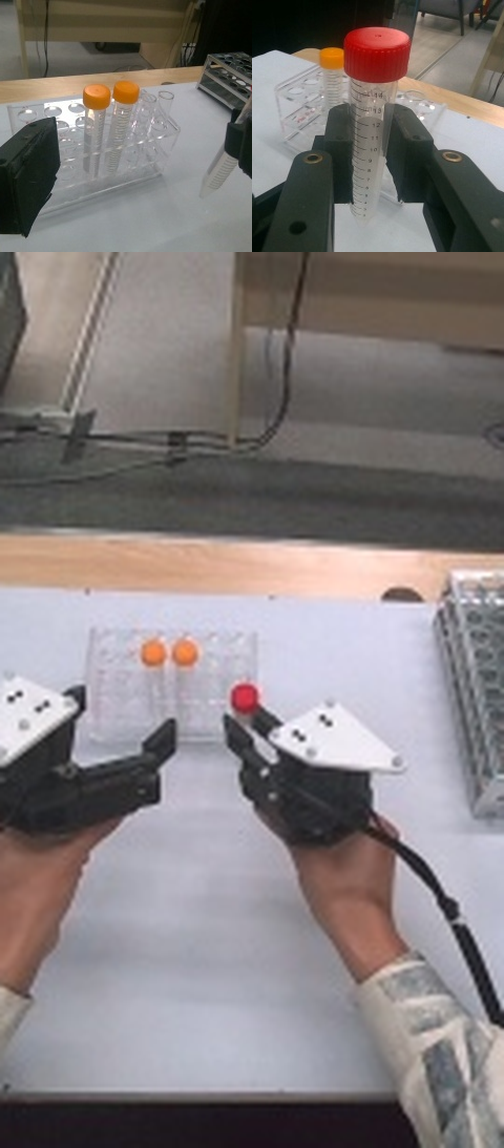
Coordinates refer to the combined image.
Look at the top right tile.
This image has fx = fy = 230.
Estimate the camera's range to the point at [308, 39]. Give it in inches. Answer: 54.1
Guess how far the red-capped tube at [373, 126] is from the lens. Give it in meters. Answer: 0.082
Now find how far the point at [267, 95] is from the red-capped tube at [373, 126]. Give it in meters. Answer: 0.307
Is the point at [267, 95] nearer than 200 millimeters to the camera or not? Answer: no
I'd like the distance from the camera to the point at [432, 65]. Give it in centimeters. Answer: 219.7
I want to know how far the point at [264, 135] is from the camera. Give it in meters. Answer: 0.268
